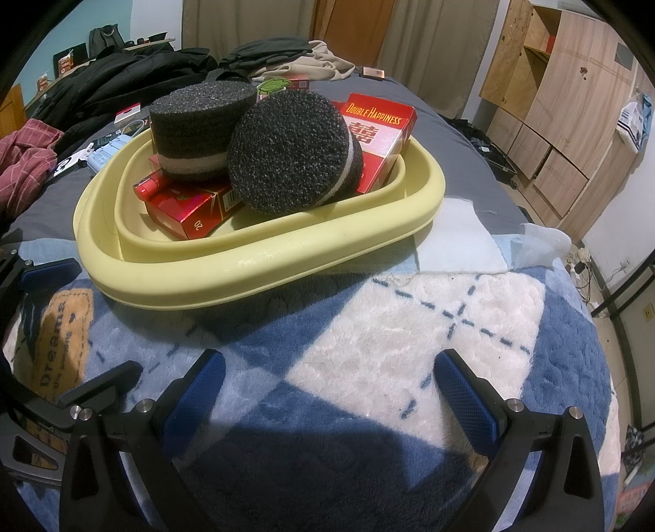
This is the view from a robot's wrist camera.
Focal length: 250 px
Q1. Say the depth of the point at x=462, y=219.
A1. roughly 7.5 inches

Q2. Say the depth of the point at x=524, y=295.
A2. roughly 5.9 inches

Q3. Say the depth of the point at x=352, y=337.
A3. roughly 4.9 inches

